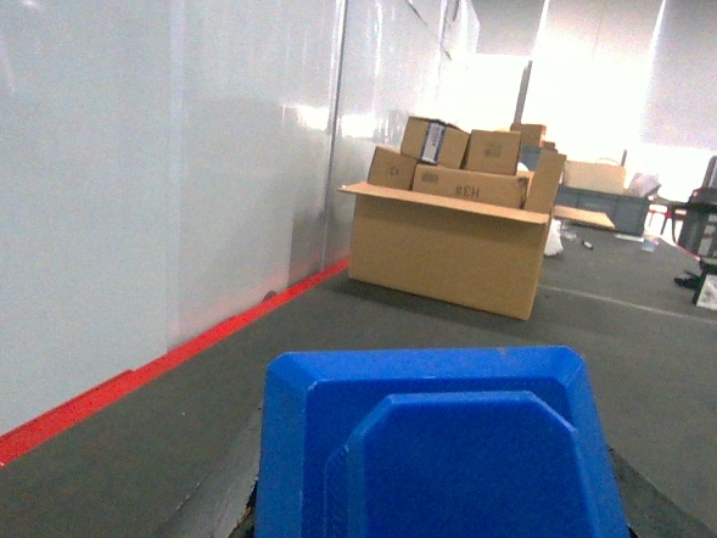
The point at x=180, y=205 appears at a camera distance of 77.7cm.
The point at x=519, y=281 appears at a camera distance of 112.1cm.
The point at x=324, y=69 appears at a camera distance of 115.9cm.
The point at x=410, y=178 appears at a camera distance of 122.2cm.
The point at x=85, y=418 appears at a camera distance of 59.9cm.
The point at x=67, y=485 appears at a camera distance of 48.8cm.
